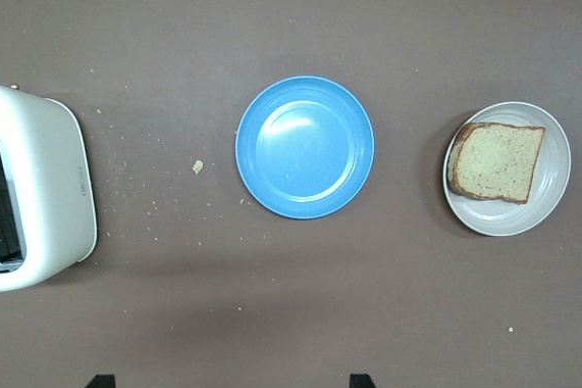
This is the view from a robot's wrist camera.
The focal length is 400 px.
Should the gripper head right in the camera's view if it wants to get sideways closer to the toaster? -> no
If a left-to-right scan line sweeps across the photo, does it pass the gripper after or before the toaster? -> after
